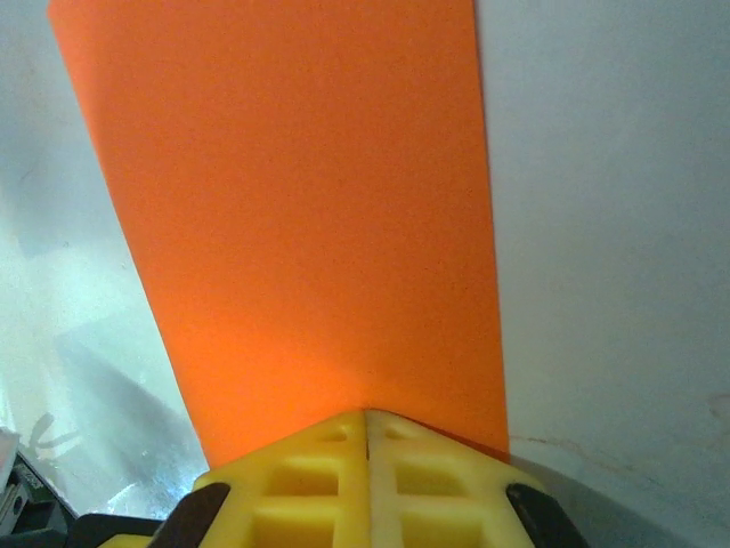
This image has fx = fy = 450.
distance from camera to the point at (502,235)?
About 6.3 centimetres from the camera.

distance from camera to the sheet @ (297,217)?
About 8.6 centimetres from the camera.

distance from camera to the point at (25,281)?
About 21.0 centimetres from the camera.

distance from camera to the point at (501,461)?
About 7.6 centimetres from the camera.

distance from camera to the point at (351,78)?
About 6.9 centimetres from the camera.

